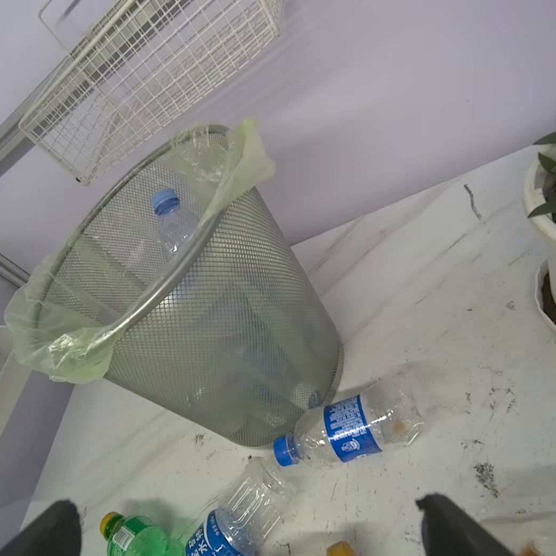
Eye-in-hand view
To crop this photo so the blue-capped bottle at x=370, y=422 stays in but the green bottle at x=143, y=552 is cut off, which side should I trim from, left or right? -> Left
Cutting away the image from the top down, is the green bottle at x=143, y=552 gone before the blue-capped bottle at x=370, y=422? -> No
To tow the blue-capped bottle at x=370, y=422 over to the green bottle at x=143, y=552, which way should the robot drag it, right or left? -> Left
